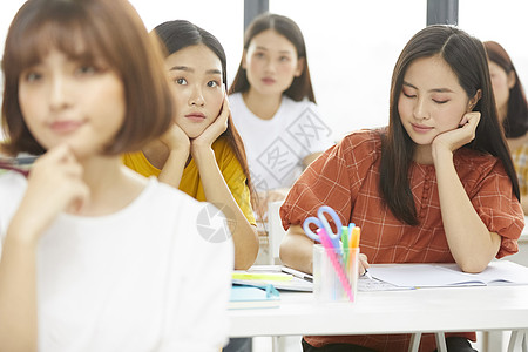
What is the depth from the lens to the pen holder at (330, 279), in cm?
270.1
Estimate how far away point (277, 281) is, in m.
2.821
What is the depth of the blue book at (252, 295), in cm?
266.7
